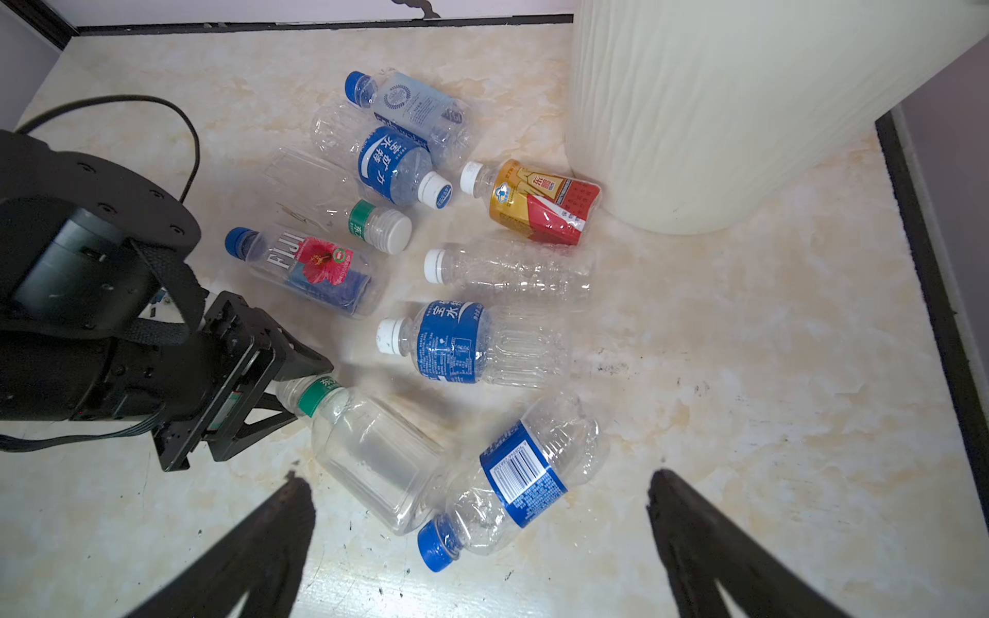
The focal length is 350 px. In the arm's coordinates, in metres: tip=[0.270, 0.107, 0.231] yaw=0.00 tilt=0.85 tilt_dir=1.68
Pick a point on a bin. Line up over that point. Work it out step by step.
Bin: pixel (722, 107)
Spot straight below the gripper: (506, 459)
Error right in the picture: about 0.138 m
Error up in the picture: about 0.179 m
Picture right, in the arm's axes = (cos(yaw), sin(yaw)) = (cos(0.00), sin(0.00)) = (1.000, 0.000)
Picture up, in the arm's axes = (-sin(yaw), cos(yaw)) = (0.000, 1.000)
Move = error right * picture right + error up * picture up = 0.138 * (1.000, 0.000) + 0.179 * (0.000, 1.000) = (0.138, 0.179) m
New position = tip + move = (0.270, 0.107) + (0.138, 0.179) = (0.408, 0.286) m
Length of the move = sqrt(0.138^2 + 0.179^2) = 0.226 m
Lined up already (within 0.02 m)? 0.226 >= 0.02, so no
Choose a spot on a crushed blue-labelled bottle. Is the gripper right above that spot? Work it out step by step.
Crushed blue-labelled bottle: pixel (524, 471)
Spot straight below the gripper: (506, 459)
Error right in the picture: about 0.013 m
Error up in the picture: about -0.007 m
Picture right, in the arm's axes = (cos(yaw), sin(yaw)) = (cos(0.00), sin(0.00)) = (1.000, 0.000)
Picture up, in the arm's axes = (-sin(yaw), cos(yaw)) = (0.000, 1.000)
Move = error right * picture right + error up * picture up = 0.013 * (1.000, 0.000) + (-0.007) * (0.000, 1.000) = (0.013, -0.007) m
New position = tip + move = (0.270, 0.107) + (0.013, -0.007) = (0.283, 0.100) m
Length of the move = sqrt(0.013^2 + (-0.007)^2) = 0.015 m
Lined up (within 0.02 m)? 0.015 < 0.02, so yes
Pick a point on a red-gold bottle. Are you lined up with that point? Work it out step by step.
Red-gold bottle: pixel (540, 200)
Spot straight below the gripper: (506, 459)
Error right in the picture: about 0.038 m
Error up in the picture: about 0.196 m
Picture right, in the arm's axes = (cos(yaw), sin(yaw)) = (cos(0.00), sin(0.00)) = (1.000, 0.000)
Picture up, in the arm's axes = (-sin(yaw), cos(yaw)) = (0.000, 1.000)
Move = error right * picture right + error up * picture up = 0.038 * (1.000, 0.000) + 0.196 * (0.000, 1.000) = (0.038, 0.196) m
New position = tip + move = (0.270, 0.107) + (0.038, 0.196) = (0.308, 0.303) m
Length of the move = sqrt(0.038^2 + 0.196^2) = 0.200 m
Lined up (within 0.02 m)? 0.200 >= 0.02, so no
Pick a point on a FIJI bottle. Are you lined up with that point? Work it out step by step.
FIJI bottle: pixel (315, 267)
Spot straight below the gripper: (506, 459)
Error right in the picture: about -0.171 m
Error up in the picture: about 0.153 m
Picture right, in the arm's axes = (cos(yaw), sin(yaw)) = (cos(0.00), sin(0.00)) = (1.000, 0.000)
Picture up, in the arm's axes = (-sin(yaw), cos(yaw)) = (0.000, 1.000)
Move = error right * picture right + error up * picture up = -0.171 * (1.000, 0.000) + 0.153 * (0.000, 1.000) = (-0.171, 0.153) m
New position = tip + move = (0.270, 0.107) + (-0.171, 0.153) = (0.099, 0.260) m
Length of the move = sqrt((-0.171)^2 + 0.153^2) = 0.229 m
Lined up (within 0.02 m)? 0.229 >= 0.02, so no
